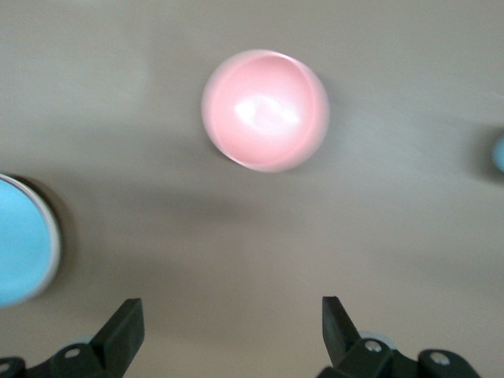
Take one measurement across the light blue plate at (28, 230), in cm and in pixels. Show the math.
Actual span ≈ 16.7 cm
Opposite edges: (29, 189), (29, 298)
Span in pixels = 298 − 189 = 109 px
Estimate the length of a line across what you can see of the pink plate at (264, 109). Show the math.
Actual span ≈ 13.8 cm
Opposite edges: (236, 161), (294, 59)
Span in pixels = √((294 − 236)² + (161 − 59)²) = 117 px
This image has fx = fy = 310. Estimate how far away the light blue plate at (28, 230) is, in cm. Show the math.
Distance = focal length × actual span ÷ span in pixels = 310 × 16.7 ÷ 109 = 47.5 cm
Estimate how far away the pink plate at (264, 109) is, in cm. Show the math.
Distance = focal length × actual span ÷ span in pixels = 310 × 13.8 ÷ 117 = 36.6 cm
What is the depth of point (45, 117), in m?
0.450
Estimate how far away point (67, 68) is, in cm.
43.6
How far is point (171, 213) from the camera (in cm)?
45.1
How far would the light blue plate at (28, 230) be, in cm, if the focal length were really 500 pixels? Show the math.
Distance = focal length × actual span ÷ span in pixels = 500 × 16.7 ÷ 109 = 76.6 cm
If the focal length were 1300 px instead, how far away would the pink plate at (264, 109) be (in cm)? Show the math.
Distance = focal length × actual span ÷ span in pixels = 1300 × 13.8 ÷ 117 = 153.3 cm
